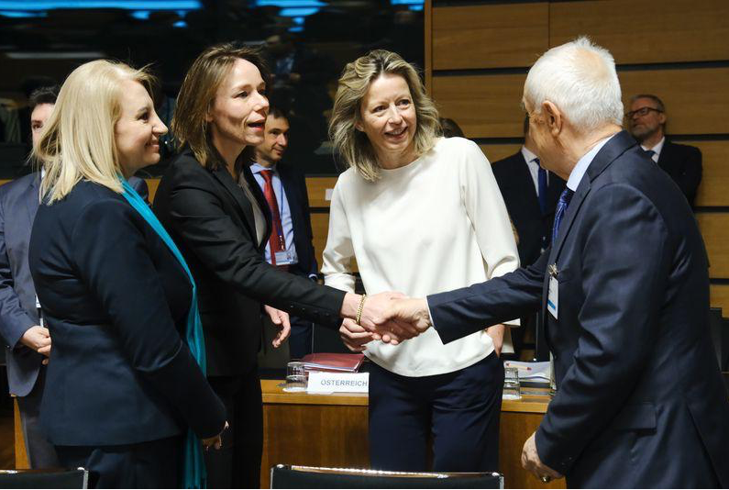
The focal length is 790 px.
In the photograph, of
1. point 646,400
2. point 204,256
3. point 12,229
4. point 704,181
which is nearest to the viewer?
point 646,400

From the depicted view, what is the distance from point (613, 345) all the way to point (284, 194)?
3.23 m

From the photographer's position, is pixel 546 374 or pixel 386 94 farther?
pixel 546 374

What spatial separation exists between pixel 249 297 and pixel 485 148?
369 centimetres

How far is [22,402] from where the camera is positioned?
2539mm

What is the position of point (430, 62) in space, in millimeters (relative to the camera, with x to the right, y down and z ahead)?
(465, -1283, 5574)

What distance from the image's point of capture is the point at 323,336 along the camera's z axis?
10.8 ft

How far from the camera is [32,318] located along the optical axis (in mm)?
2535

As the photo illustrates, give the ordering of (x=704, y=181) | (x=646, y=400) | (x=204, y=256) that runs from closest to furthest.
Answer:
(x=646, y=400) < (x=204, y=256) < (x=704, y=181)

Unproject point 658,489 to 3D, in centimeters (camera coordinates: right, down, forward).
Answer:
(56, 46, 150)

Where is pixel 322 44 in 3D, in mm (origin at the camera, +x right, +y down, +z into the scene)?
(-313, -1489, 5875)

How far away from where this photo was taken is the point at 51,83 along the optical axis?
5.90 metres

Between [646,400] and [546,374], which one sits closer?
[646,400]

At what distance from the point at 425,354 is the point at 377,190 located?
50 centimetres

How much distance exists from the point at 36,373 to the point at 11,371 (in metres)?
0.10

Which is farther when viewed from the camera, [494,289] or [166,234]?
[494,289]

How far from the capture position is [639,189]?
1.48 m

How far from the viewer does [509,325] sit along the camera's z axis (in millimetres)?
2295

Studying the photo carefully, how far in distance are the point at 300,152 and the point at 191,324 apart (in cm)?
406

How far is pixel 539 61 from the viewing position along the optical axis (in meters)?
1.68

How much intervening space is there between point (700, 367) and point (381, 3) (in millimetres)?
4684

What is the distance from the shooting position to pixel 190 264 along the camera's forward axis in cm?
210

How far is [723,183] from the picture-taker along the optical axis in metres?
5.30
